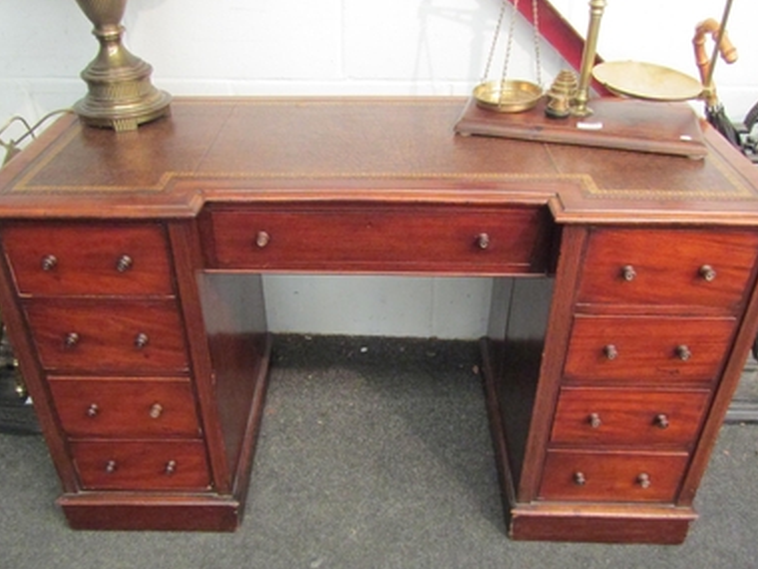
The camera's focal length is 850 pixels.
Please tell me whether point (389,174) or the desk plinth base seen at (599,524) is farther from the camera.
The desk plinth base seen at (599,524).
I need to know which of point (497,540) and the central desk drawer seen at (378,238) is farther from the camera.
Point (497,540).
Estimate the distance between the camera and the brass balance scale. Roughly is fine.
Roughly 1.5 metres.
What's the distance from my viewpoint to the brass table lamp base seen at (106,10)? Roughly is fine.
Roughly 1.4 metres.
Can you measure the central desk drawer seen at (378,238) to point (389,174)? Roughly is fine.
Roughly 0.1 metres.
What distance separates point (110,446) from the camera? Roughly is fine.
Roughly 1.5 metres.
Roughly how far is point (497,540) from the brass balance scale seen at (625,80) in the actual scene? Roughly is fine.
Roughly 0.9 metres.
